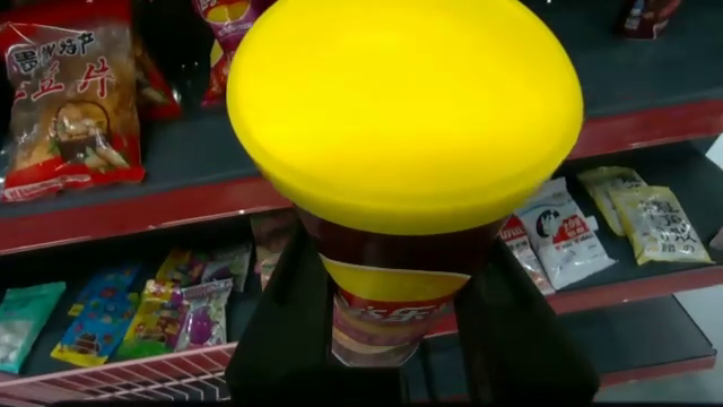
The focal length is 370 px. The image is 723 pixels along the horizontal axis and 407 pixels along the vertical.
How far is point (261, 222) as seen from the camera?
859 millimetres

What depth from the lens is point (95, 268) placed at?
0.855 metres

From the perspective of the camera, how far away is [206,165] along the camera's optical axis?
1.380 ft

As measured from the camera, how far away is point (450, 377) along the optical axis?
0.983 m

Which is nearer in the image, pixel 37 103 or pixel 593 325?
pixel 37 103

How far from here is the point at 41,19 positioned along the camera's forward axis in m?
0.449

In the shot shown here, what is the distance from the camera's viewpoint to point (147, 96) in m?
0.514

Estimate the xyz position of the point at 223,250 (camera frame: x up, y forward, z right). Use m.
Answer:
(-0.088, 0.848, -0.323)

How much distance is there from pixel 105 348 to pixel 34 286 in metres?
0.280

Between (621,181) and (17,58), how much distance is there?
1110mm

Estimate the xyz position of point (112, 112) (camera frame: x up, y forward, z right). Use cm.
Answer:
(12.0, 43.2, -29.8)

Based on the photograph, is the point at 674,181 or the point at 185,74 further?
the point at 674,181

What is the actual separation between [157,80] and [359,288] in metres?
0.570

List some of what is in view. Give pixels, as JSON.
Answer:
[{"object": "can", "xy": [404, 102]}]

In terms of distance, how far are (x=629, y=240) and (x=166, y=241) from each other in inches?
40.40

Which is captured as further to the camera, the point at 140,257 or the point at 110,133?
the point at 140,257

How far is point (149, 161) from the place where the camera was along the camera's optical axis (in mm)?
447

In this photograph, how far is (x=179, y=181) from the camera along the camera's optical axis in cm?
40.6
